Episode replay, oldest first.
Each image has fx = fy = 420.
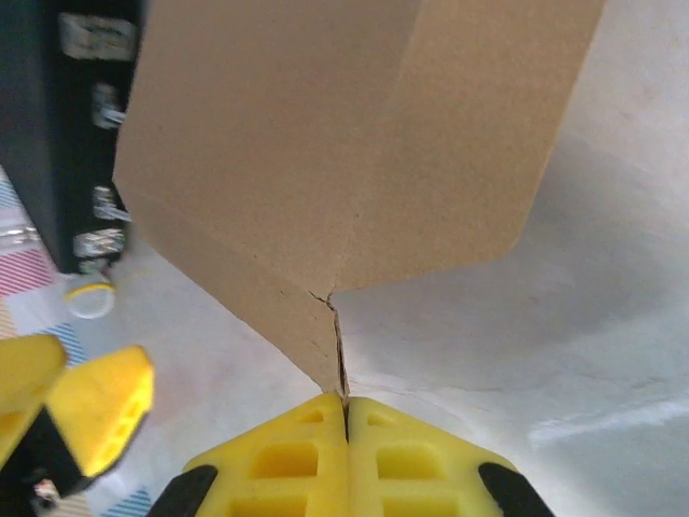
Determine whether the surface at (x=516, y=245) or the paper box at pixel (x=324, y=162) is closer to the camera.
the paper box at pixel (x=324, y=162)
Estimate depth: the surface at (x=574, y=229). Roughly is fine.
139 millimetres
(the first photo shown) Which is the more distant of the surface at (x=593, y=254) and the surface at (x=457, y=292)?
the surface at (x=457, y=292)
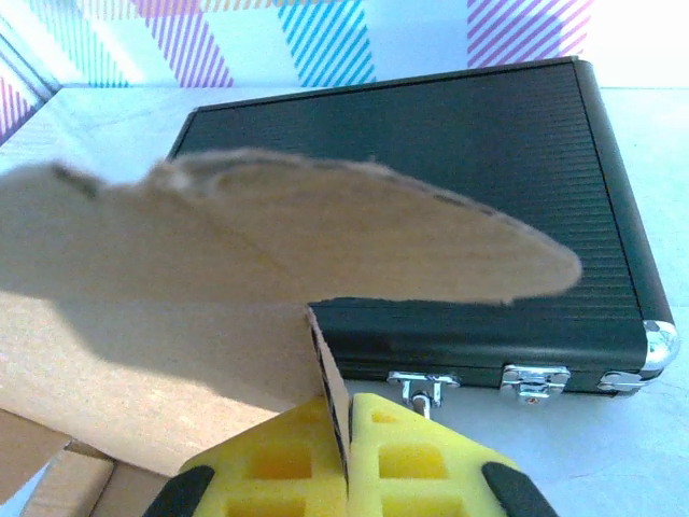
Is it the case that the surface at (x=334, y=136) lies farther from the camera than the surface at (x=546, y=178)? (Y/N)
Y
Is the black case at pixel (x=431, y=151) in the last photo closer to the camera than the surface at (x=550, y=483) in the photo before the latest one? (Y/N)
N
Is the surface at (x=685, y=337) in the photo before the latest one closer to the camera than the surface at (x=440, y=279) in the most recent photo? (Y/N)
N
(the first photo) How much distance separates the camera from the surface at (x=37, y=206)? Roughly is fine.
394 millimetres
